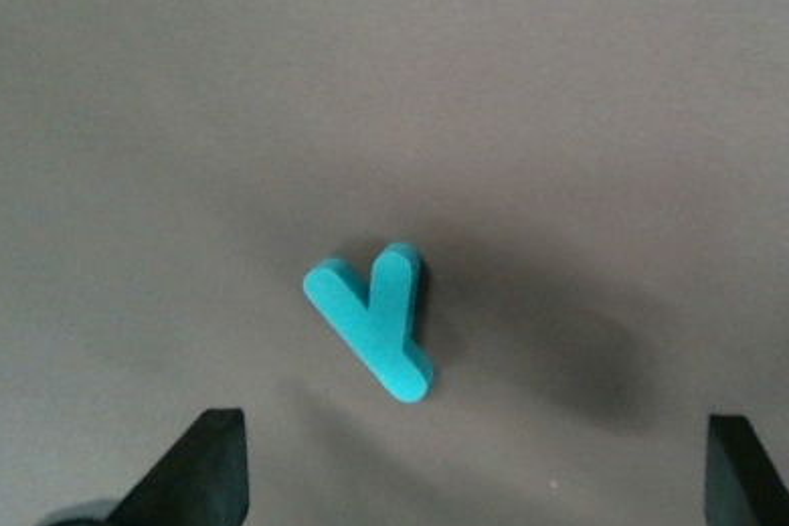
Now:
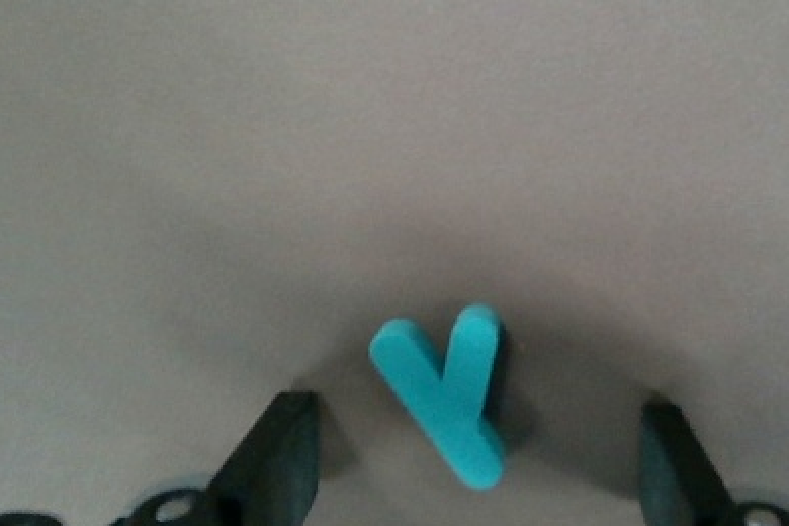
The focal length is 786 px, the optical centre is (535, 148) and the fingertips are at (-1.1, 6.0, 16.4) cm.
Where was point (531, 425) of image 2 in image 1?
[461, 346]
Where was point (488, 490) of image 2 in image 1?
[417, 403]
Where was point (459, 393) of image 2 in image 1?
[384, 321]
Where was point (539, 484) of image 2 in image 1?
[471, 397]
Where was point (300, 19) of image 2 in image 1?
out of view
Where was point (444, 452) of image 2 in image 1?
[373, 370]
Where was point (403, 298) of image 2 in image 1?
[335, 234]
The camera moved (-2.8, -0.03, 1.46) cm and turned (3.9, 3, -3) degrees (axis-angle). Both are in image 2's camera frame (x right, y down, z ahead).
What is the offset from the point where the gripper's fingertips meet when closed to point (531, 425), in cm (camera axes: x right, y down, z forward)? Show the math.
Match in image 1: (461, 346)
Lens distortion: small
Without the rotation = (461, 346) rotated by (-3.9, -3, 3) degrees = (405, 400)
Shift in x = 405 - 531 = -126 px
Pixels from centre = 405 - 535 = -130 px
Depth = (focal length · move right - pixels from centre · move ahead) / shift = (786 · (-2.8) - (-130) · 1.46) / (-126) = (-2200.8 - (-189.8)) / (-126) = -2011 / (-126) = 16.0 cm
Right of the camera = (x - centre x) · depth / focal length = (531 - 535) · 16.0 / 786 = -0.1 cm
Down from the camera = (y - centre y) · depth / focal length = (425 - 148) · 16.0 / 786 = 5.6 cm
Offset = (right, down, depth) - fingertips = (-0.1, 5.6, 16.0) - (-1.1, 6.0, 16.4) = (1.0, -0.4, -0.4) cm
Is that point where the fingertips would close? yes
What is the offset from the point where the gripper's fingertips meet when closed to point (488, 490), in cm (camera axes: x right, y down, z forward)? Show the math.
Match in image 1: (417, 403)
Lens distortion: small
Without the rotation = (417, 403) rotated by (-3.9, -3, 3) degrees = (356, 458)
Shift in x = 356 - 488 = -132 px
Pixels from centre = 356 - 535 = -179 px
Depth = (focal length · move right - pixels from centre · move ahead) / shift = (786 · (-2.8) - (-179) · 1.46) / (-132) = (-2200.8 - (-261.34)) / (-132) = -1939.46 / (-132) = 14.7 cm
Right of the camera = (x - centre x) · depth / focal length = (488 - 535) · 14.7 / 786 = -0.9 cm
Down from the camera = (y - centre y) · depth / focal length = (490 - 148) · 14.7 / 786 = 6.4 cm
Offset = (right, down, depth) - fingertips = (-0.9, 6.4, 14.7) - (-1.1, 6.0, 16.4) = (0.2, 0.4, -1.7) cm
Is that point where the fingertips would close? yes
